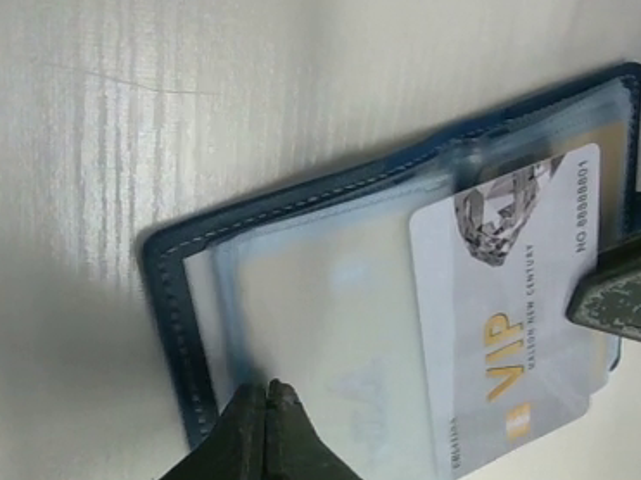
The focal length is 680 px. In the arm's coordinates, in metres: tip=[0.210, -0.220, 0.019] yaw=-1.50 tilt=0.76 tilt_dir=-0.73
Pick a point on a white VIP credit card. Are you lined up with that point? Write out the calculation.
White VIP credit card: pixel (505, 306)
Where the gripper would land, going straight down: (244, 384)
Offset right in the picture ≈ 0.069 m
Offset up in the picture ≈ 0.009 m
Picture right, in the arm's axes = (cos(yaw), sin(yaw)) = (cos(-1.50), sin(-1.50)) = (0.071, -0.997)
Picture up, in the arm's axes = (-sin(yaw), cos(yaw)) = (0.997, 0.071)
Move = offset right · picture right + offset up · picture up = 0.069 · (0.071, -0.997) + 0.009 · (0.997, 0.071) = (0.014, -0.068) m
New position = tip + move = (0.210, -0.220) + (0.014, -0.068) = (0.224, -0.288) m
Distance to move = √(0.014² + (-0.068)²) = 0.069 m
Lined up (within 0.02 m)? 0.069 ≥ 0.02, so no
